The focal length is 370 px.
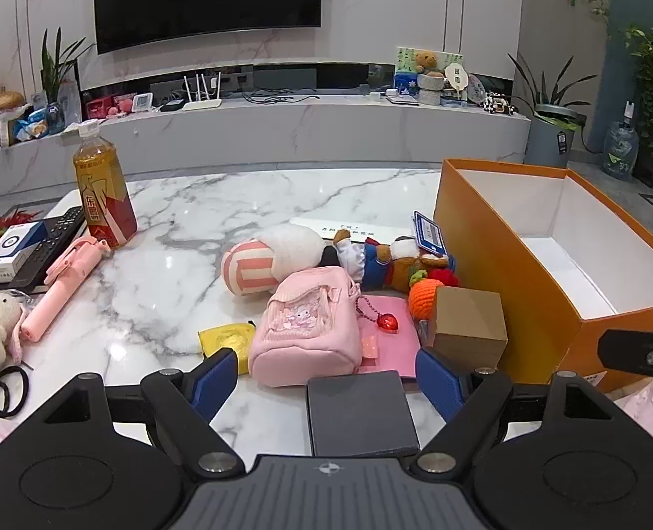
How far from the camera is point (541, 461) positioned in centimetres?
5.3

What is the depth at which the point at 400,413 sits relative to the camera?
24.9cm

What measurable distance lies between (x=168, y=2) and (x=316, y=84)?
94.9 centimetres

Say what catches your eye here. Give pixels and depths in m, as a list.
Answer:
- pink selfie stick [63, 288]: 0.371 m
- striped plush [272, 264]: 0.363 m
- dark flat case [360, 413]: 0.250 m
- pink mini backpack [310, 331]: 0.289 m
- marble table [247, 201]: 0.591 m
- crocheted orange toy [422, 298]: 0.338 m

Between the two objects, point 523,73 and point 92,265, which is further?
point 523,73

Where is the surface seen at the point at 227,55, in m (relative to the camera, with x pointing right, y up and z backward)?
(-0.528, 1.115, -1.714)

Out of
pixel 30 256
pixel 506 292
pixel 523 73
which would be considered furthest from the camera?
pixel 523 73

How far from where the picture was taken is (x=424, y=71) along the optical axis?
70.17 inches

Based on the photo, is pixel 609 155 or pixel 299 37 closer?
pixel 299 37

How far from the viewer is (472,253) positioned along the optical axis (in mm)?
378

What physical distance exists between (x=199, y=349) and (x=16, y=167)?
7.409 feet

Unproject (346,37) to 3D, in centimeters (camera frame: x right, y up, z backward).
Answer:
(10.7, 121.4, -172.1)

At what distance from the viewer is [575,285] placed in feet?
1.378

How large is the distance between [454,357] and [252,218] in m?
0.373

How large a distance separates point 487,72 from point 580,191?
6.151 feet

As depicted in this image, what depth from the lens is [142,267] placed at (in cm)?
44.4

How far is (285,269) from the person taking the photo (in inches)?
14.48

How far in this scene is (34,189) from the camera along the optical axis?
171.3cm
